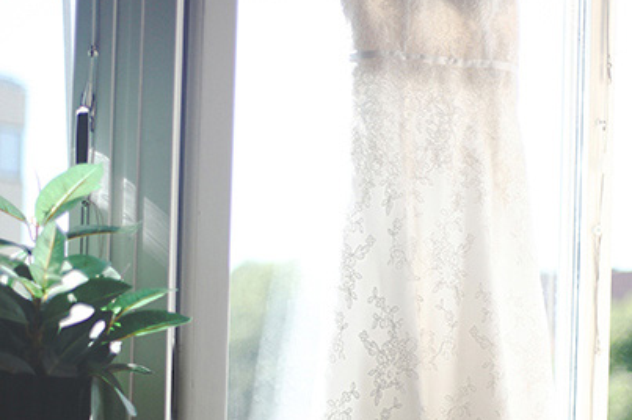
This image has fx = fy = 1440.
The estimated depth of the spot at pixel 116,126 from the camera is 2.48 metres.
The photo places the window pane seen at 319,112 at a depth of 2.68 metres.
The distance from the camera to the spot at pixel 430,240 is 2.53 metres.
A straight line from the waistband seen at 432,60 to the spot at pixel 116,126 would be 0.56 metres long.
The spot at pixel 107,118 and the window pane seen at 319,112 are 0.42 metres apart.
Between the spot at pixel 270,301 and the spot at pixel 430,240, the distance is 0.33 metres.
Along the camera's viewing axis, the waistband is 2.53 metres out.
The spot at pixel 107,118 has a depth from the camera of 2.48 metres.
